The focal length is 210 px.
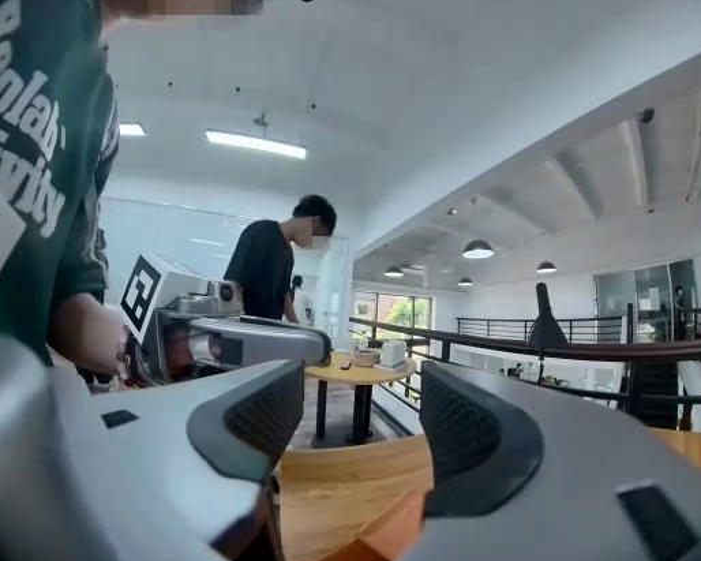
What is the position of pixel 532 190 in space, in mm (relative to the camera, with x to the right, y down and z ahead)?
(3821, -1821, 3140)

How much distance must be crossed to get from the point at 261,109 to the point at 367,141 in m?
1.658

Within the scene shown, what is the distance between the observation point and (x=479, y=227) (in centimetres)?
459.9

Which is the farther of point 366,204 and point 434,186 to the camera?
point 366,204

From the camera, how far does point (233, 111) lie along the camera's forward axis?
2.202m

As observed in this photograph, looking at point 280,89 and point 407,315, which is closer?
point 280,89

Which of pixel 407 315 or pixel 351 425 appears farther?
pixel 407 315

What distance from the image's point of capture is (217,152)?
2.811 meters

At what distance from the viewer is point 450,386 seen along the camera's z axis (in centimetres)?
7.1

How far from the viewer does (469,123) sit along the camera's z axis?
1.283 metres

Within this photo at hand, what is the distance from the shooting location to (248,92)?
1944mm

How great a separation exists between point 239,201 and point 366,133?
7.612 ft

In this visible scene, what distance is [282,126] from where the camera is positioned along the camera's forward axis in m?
2.513

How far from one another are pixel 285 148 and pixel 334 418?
301.6 cm

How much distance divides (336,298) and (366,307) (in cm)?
291.9

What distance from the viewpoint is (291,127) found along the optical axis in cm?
254.5

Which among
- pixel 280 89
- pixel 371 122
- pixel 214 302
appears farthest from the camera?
pixel 371 122

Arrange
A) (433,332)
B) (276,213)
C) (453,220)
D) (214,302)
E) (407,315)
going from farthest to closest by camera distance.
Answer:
1. (407,315)
2. (453,220)
3. (276,213)
4. (433,332)
5. (214,302)

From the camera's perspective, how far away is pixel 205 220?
9.472ft

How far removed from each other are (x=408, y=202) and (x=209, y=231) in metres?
3.038

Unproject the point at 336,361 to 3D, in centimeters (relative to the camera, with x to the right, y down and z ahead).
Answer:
(-10.7, 58.8, 146.4)

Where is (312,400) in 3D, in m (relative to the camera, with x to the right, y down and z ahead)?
(-0.465, 1.468, 2.345)

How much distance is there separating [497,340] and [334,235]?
2.904 m
